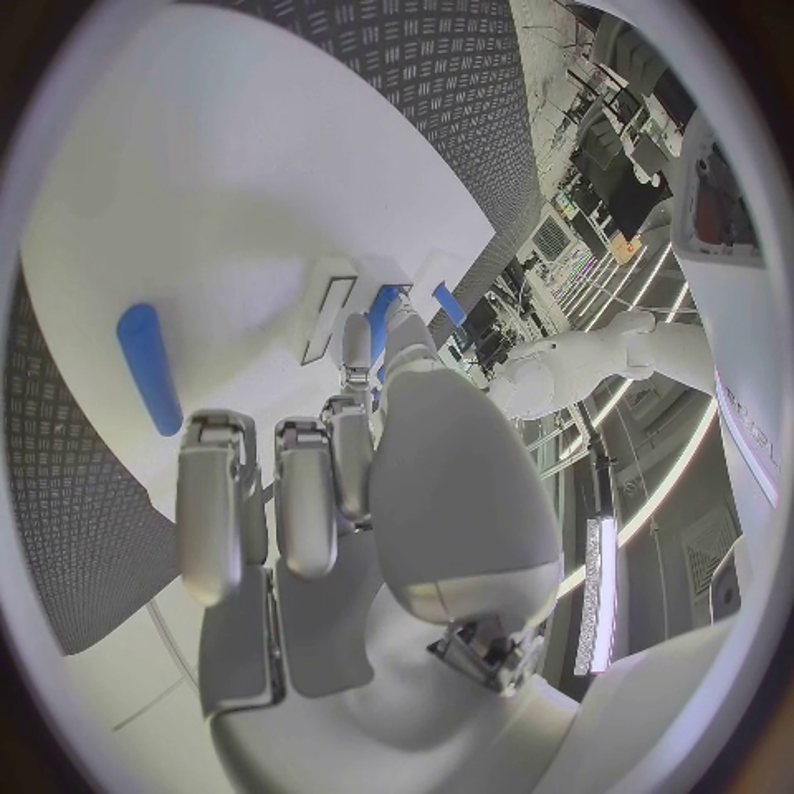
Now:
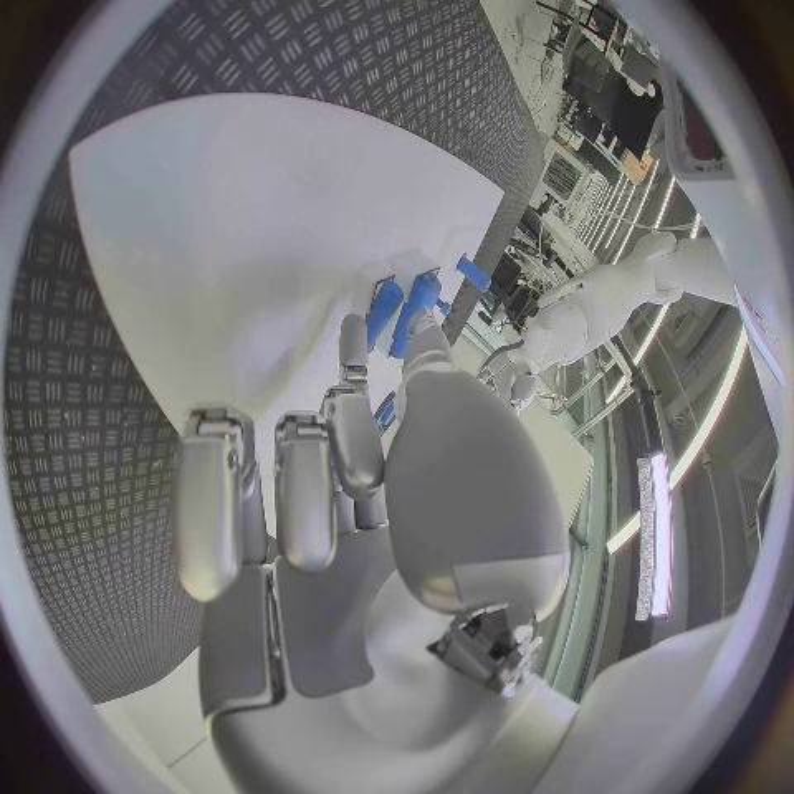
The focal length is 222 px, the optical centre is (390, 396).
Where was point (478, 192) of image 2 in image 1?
[471, 223]
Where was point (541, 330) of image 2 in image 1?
[508, 382]
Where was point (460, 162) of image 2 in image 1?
[457, 182]
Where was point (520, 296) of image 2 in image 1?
[492, 341]
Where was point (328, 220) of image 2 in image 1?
[288, 188]
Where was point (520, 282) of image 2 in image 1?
[494, 327]
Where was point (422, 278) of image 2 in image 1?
[390, 290]
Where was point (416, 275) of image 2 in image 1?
[382, 285]
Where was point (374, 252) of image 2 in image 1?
[341, 245]
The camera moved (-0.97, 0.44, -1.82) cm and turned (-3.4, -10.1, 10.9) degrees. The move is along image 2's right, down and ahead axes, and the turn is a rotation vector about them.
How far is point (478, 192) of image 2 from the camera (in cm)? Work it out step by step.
Same point in image 1: (471, 223)
Lens distortion: too large to triangulate
Depth by eye ~ 18.3 cm
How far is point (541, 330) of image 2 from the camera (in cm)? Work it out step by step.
Same point in image 1: (508, 382)
Lens distortion: too large to triangulate
Depth by eye ~ 34.1 cm
